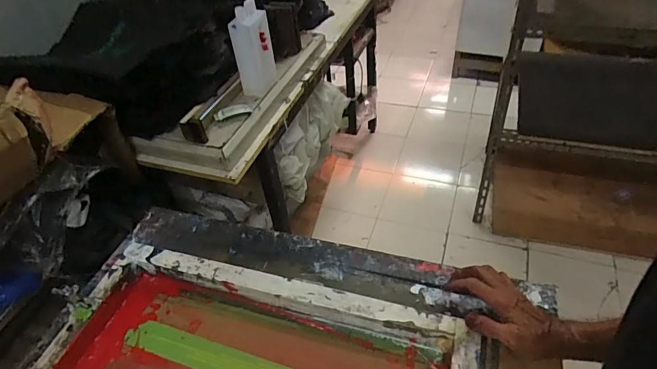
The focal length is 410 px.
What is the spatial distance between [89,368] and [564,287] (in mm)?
1511

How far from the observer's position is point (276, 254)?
0.686 metres

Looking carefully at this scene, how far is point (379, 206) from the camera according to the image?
1775 millimetres

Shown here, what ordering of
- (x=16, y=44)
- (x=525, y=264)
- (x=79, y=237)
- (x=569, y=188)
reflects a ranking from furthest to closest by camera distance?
1. (x=569, y=188)
2. (x=525, y=264)
3. (x=16, y=44)
4. (x=79, y=237)

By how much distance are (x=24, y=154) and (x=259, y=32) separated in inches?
22.06

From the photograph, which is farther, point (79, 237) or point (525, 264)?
point (525, 264)

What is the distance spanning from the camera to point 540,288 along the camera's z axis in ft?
1.977

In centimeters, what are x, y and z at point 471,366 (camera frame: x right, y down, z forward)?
(17.3, 22.2, 49.6)

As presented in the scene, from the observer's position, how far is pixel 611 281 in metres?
1.445

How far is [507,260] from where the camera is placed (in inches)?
61.28

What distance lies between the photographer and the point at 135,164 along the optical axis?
965mm

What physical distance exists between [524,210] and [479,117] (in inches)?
26.22

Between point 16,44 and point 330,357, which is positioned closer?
point 330,357

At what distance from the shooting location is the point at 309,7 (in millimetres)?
1336

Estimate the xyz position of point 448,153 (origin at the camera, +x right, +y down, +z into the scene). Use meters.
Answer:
(0.582, -0.153, 2.009)

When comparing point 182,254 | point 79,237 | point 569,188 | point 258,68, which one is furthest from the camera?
point 569,188

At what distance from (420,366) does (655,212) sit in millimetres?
1529

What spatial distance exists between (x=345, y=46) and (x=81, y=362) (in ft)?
4.119

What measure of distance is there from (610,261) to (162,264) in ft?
5.043

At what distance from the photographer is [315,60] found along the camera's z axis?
1.258 meters

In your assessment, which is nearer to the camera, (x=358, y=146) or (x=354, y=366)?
(x=354, y=366)

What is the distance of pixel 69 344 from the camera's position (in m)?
0.535

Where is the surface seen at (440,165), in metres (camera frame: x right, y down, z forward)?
(0.539, -0.092, 1.974)
